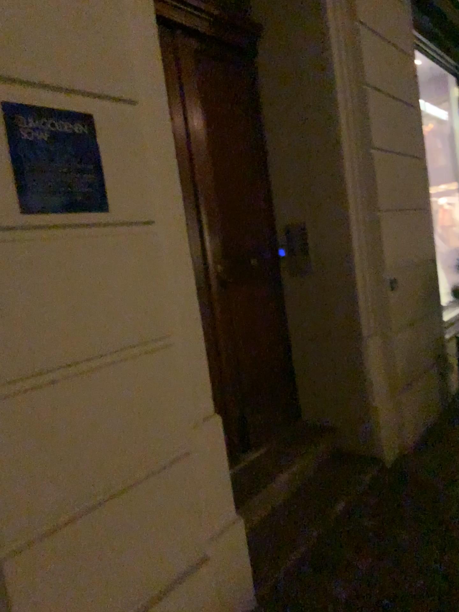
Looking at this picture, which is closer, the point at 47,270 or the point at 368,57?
the point at 47,270

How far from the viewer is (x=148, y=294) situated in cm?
166

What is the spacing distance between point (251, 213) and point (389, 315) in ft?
3.70

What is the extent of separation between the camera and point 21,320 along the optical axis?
128 centimetres

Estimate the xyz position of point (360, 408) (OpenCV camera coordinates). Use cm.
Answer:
(81, 67, 313)

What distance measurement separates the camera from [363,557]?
2.15 metres

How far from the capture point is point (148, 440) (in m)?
1.60

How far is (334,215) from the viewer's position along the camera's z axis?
3076 millimetres

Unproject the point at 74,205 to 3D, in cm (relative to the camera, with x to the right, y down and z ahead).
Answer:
(-43, -26, 143)

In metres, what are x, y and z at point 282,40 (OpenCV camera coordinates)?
(0.32, -1.55, 3.08)

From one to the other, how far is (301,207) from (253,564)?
1.99 metres

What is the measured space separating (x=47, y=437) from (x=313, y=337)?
85.6 inches

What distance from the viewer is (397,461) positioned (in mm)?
3107

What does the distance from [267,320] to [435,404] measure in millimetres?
1533

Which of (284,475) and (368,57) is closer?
(284,475)

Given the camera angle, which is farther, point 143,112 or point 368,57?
point 368,57

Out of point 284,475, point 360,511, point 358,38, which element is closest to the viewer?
point 360,511

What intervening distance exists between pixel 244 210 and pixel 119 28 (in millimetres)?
1625

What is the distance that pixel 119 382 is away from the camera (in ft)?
4.99

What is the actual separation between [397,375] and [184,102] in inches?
84.6

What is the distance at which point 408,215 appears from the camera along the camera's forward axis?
145 inches

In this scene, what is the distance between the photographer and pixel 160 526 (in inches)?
63.9

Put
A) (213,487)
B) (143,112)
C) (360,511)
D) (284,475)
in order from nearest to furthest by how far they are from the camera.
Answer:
(143,112) → (213,487) → (360,511) → (284,475)
